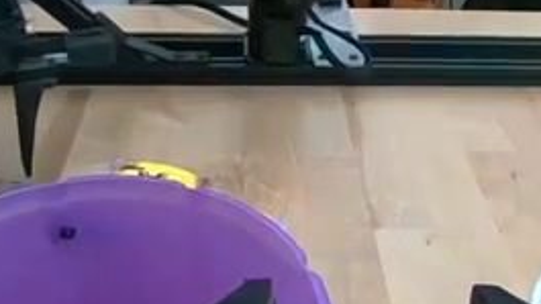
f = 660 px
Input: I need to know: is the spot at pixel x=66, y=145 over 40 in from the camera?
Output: no
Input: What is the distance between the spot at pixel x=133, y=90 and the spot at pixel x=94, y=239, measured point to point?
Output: 13.5 in
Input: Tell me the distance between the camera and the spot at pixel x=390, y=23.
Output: 29.9 in
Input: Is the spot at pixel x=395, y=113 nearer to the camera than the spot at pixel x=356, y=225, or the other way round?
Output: the spot at pixel x=356, y=225
